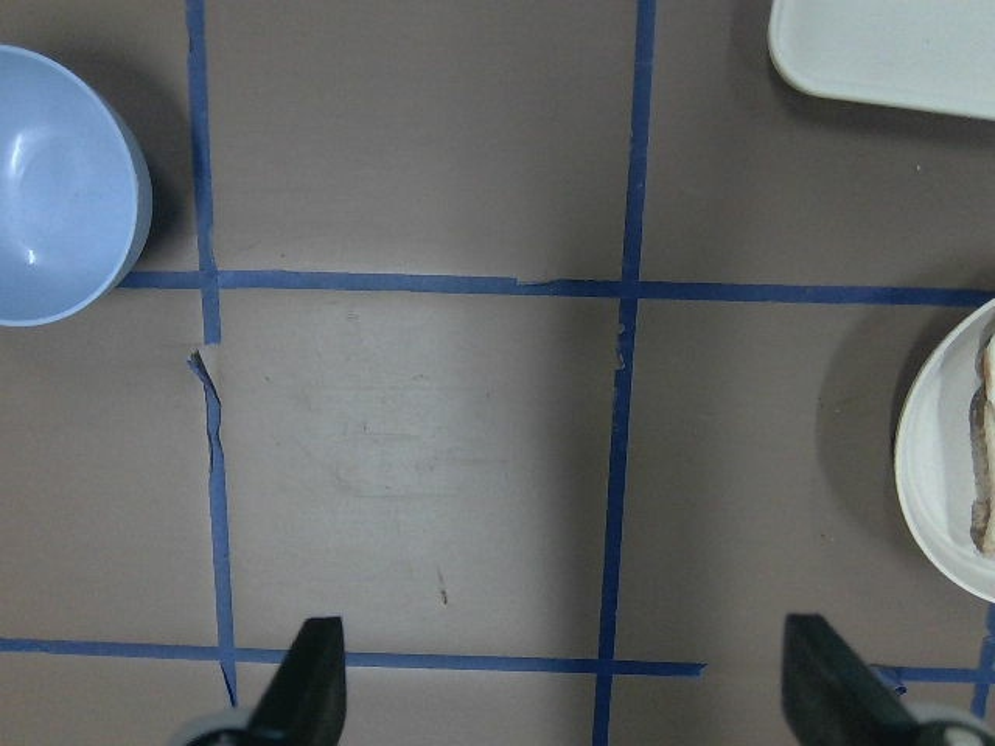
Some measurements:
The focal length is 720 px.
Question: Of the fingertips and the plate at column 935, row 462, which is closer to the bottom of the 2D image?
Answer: the fingertips

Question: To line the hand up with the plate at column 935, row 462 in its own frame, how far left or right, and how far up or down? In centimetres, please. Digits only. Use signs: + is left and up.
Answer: [-24.3, -2.4]

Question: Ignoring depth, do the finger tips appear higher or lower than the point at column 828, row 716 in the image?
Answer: higher

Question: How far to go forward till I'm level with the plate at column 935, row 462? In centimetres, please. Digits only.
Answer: 26.8

